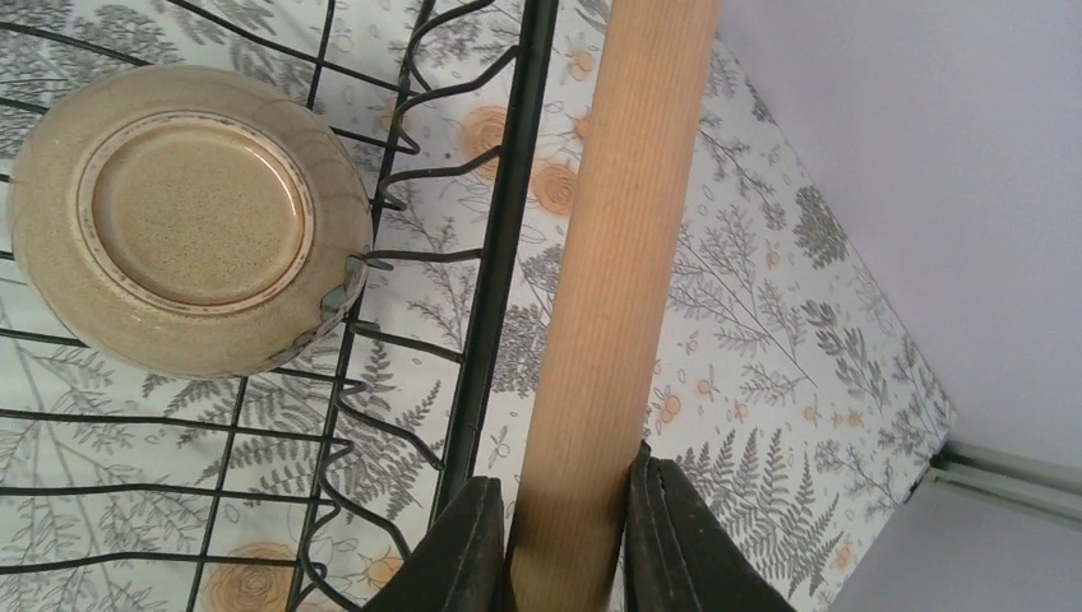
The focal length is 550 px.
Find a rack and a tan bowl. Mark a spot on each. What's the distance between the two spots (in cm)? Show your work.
Rack: at (324, 502), depth: about 25.5 cm
Tan bowl: at (189, 211), depth: about 15.9 cm
Difference in the image plane: about 11.9 cm
Depth difference = 25.5 - 15.9 = 9.6 cm
Straight-line distance = sqrt(difference in the image plane^2 + depth difference^2) = sqrt(11.9^2 + 9.6^2) = 15.3 cm
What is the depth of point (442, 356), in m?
0.273
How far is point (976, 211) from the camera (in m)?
0.294
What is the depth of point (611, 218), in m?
0.081
